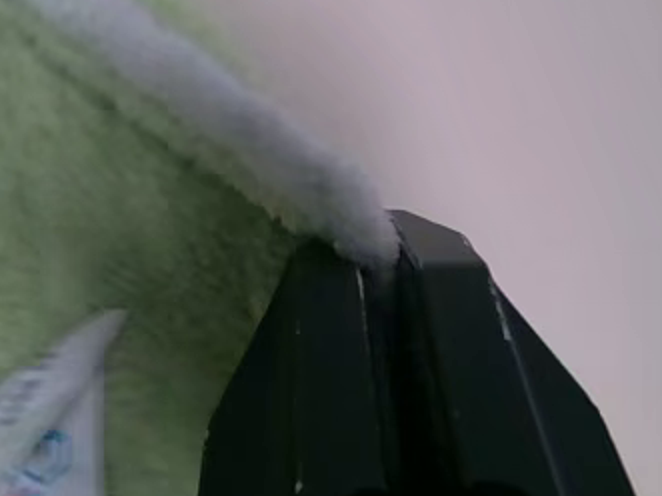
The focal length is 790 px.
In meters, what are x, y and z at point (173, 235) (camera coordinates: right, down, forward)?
(-0.020, -0.002, 0.099)

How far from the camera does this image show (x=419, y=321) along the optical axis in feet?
0.235

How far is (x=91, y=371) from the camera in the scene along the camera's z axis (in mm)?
101

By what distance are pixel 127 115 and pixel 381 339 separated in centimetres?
4.4

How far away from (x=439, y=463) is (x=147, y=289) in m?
0.051

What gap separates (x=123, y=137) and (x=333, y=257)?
3.5 centimetres

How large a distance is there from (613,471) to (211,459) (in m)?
0.032

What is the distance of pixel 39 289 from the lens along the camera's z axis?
100 millimetres

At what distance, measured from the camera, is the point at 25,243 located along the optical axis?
100mm

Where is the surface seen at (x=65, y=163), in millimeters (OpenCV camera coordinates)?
(-34, -11, 99)

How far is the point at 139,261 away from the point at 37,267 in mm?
13

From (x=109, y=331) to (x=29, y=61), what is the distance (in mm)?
36

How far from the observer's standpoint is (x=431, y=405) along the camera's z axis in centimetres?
6.6

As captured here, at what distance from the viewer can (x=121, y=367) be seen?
0.101 m

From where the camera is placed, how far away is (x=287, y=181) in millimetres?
86

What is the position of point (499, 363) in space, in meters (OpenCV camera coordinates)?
(0.014, 0.010, 0.069)

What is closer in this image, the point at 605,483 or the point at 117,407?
the point at 605,483

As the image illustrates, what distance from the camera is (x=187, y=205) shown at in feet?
0.322

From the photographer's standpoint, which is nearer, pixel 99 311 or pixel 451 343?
pixel 451 343

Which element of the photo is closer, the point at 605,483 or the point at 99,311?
the point at 605,483

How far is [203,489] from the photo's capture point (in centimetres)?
6.3
